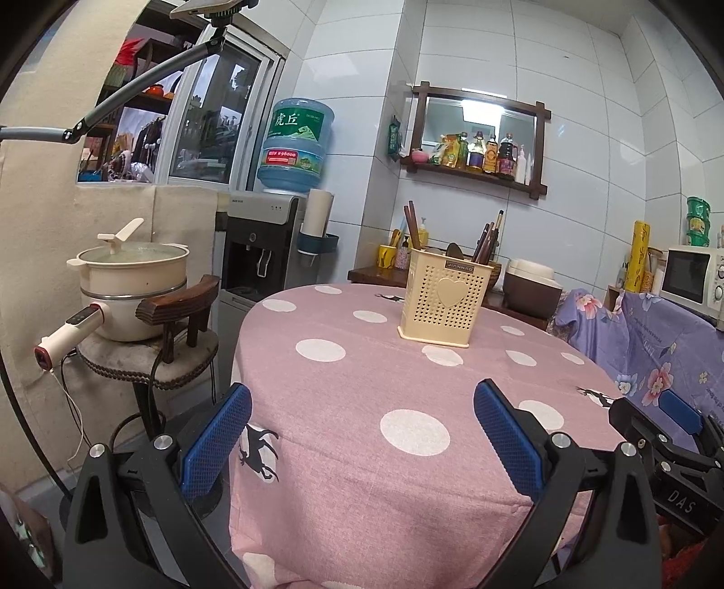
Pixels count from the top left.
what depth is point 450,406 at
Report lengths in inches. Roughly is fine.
12 in
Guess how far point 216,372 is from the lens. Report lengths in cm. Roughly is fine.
117 cm
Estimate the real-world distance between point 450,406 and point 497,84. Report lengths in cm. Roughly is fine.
166 cm
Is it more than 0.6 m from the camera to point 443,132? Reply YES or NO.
YES
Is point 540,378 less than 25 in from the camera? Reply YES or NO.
YES
